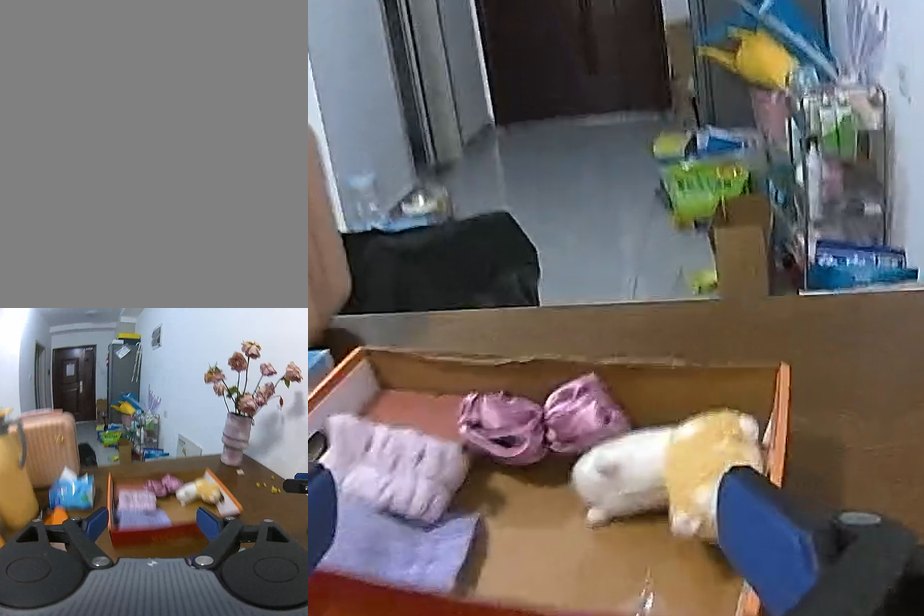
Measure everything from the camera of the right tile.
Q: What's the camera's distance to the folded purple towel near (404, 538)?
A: 44.7 centimetres
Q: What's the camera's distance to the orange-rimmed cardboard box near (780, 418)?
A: 45.2 centimetres
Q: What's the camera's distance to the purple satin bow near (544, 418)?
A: 52.3 centimetres
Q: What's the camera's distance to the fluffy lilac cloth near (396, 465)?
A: 47.8 centimetres
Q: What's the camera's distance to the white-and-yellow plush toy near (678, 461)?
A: 45.1 centimetres
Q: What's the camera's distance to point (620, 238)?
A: 300.6 centimetres
